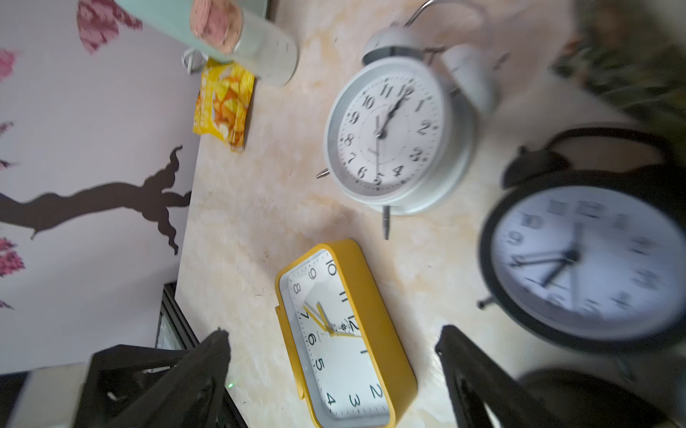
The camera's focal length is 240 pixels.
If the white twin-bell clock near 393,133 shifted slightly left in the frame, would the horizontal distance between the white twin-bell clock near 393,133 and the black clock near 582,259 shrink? No
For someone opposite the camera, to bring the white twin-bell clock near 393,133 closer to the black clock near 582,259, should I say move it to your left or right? Left
